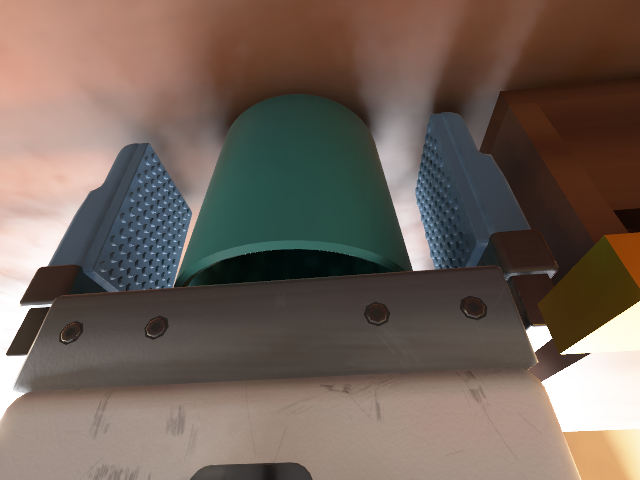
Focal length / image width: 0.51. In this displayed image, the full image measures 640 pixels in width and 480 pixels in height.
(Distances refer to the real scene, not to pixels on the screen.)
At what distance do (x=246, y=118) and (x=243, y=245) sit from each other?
54 millimetres

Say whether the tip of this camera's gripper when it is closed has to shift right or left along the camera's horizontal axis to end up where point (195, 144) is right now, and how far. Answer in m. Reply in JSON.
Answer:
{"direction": "left", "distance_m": 0.036}

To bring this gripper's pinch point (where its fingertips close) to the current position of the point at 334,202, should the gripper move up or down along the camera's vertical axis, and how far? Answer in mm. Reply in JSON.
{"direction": "down", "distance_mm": 18}

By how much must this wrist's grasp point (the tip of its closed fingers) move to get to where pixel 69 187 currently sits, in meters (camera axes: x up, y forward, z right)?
(-0.005, 0.011, -0.094)

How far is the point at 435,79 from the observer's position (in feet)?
0.34

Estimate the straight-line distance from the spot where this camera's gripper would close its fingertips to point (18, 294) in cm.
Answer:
20.8

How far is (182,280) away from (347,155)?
5.3cm

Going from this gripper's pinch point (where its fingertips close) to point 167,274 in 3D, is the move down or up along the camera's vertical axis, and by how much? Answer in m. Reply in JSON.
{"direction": "down", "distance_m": 0.039}

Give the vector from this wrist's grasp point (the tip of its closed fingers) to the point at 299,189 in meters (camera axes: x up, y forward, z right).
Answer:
(-0.015, -0.051, 0.005)

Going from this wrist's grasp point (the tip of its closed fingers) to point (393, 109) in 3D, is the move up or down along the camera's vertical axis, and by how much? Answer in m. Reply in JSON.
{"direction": "up", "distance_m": 0.017}

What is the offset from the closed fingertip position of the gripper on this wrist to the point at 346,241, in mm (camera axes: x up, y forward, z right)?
(-27, -58, 15)

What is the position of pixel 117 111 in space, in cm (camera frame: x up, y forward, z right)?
(4.3, 11.2, -6.7)

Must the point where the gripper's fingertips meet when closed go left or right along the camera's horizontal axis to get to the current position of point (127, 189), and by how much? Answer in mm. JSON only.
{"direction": "left", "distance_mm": 49}

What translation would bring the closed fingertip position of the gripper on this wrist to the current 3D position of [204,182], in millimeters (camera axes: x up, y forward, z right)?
(-3, 10, -38)

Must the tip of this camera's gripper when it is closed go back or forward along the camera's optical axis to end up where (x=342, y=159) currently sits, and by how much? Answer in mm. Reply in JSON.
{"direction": "back", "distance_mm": 40}

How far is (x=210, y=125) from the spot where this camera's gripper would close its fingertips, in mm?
33

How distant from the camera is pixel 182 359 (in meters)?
0.06

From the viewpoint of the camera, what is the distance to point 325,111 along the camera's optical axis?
102 millimetres

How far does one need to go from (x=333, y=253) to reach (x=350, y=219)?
61mm

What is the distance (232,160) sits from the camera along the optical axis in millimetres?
93
